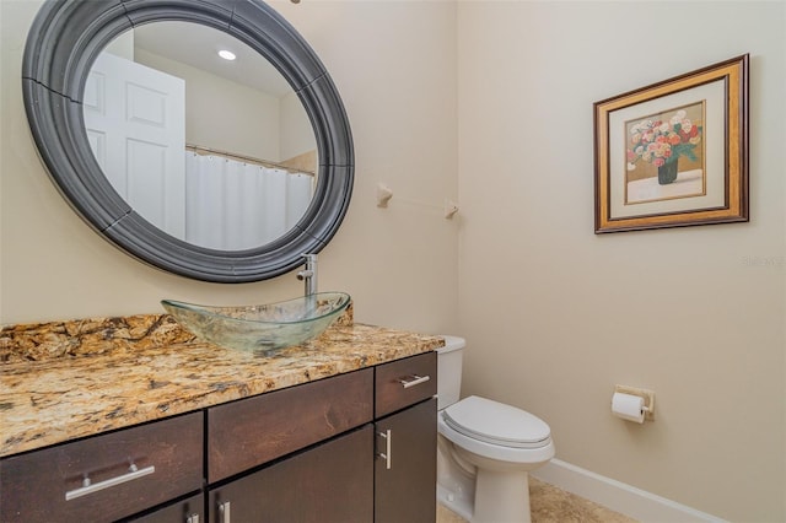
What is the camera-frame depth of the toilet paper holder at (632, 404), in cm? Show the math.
Edges: (610, 404), (654, 404)
Actual size across the view ≈ 18.8 cm
Size in the image = 654 - 610 = 44 px
Focal length ≈ 350 px
Distance from the camera = focal length × actual size / size in the image = 350 × 18.8 / 44 = 149.5 cm
